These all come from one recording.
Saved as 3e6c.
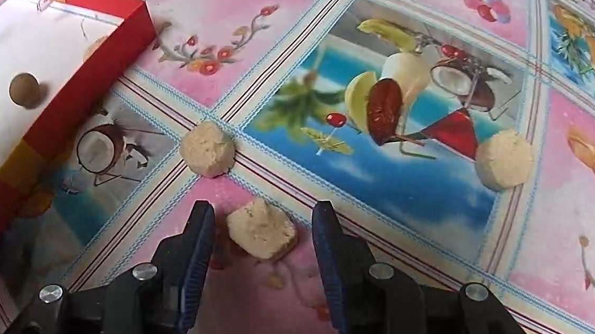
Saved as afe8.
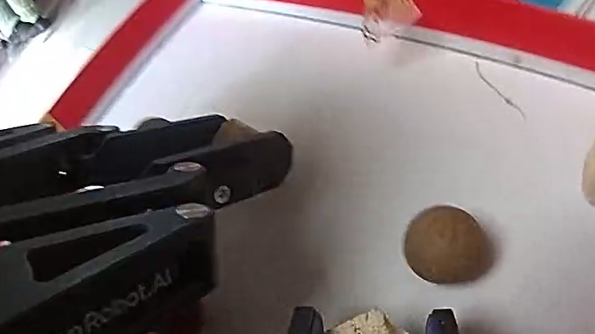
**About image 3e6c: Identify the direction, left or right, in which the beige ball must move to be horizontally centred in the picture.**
right

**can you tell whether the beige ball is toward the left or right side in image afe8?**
right

